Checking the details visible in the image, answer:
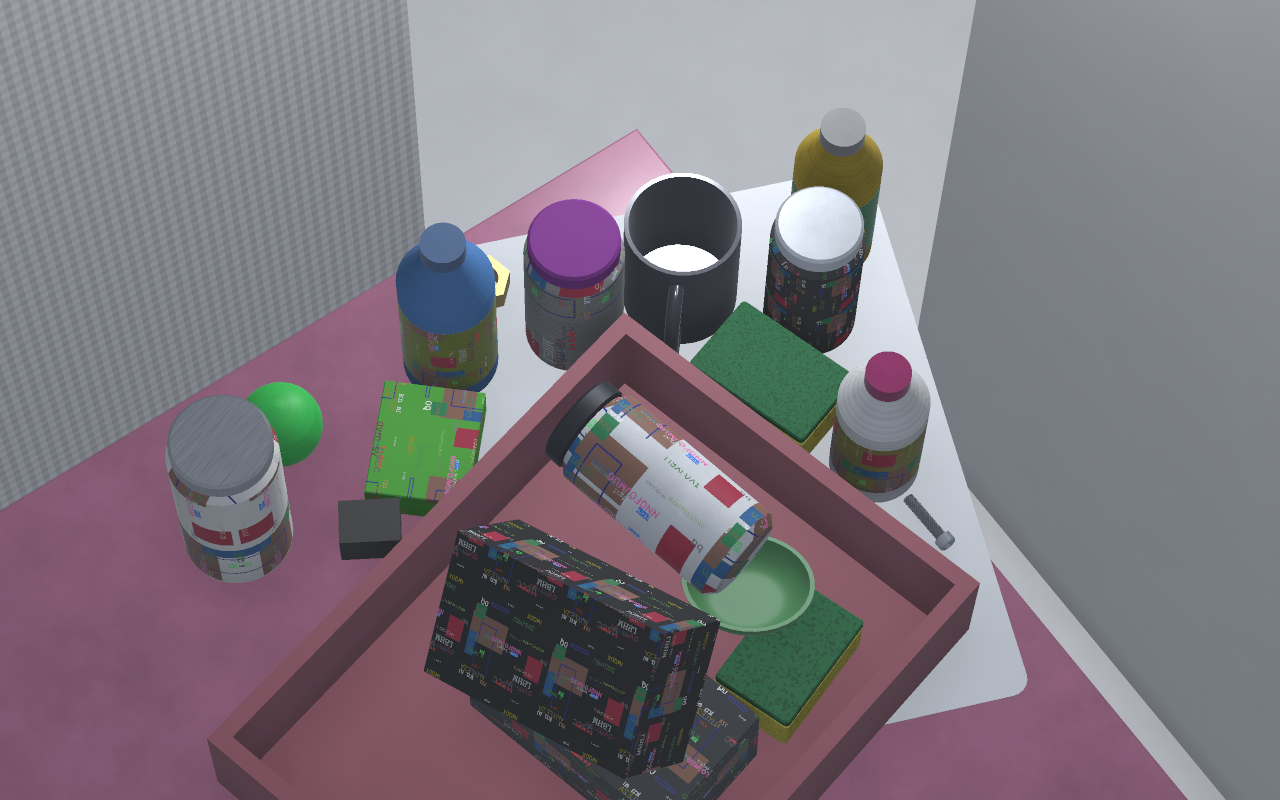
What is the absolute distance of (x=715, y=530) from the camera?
225.3 cm

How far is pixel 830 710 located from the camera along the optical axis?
7.628 ft

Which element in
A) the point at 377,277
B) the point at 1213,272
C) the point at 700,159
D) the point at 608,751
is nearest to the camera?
the point at 608,751

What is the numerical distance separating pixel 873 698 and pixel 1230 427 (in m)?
0.618

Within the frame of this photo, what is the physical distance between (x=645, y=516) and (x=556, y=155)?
4.123 feet

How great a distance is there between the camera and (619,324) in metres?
2.370

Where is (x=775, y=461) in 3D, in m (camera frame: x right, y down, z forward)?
(0.089, 0.040, 2.347)

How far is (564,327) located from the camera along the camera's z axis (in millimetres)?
2376

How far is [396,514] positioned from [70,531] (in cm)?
21.9

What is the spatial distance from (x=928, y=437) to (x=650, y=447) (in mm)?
240

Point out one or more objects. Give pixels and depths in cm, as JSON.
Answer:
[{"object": "bolt", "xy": [930, 523], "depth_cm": 238.0}, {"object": "bowl", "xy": [761, 593], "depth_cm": 231.8}]

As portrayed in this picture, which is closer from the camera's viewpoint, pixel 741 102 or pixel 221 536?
pixel 221 536

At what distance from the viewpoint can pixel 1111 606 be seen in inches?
125.02

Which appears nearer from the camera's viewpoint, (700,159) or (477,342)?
(477,342)

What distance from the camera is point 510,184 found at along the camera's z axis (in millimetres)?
3466

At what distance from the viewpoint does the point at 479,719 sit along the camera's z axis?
231.9 centimetres

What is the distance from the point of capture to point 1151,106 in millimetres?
2583

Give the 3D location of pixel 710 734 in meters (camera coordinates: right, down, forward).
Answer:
(0.044, 0.210, 2.242)
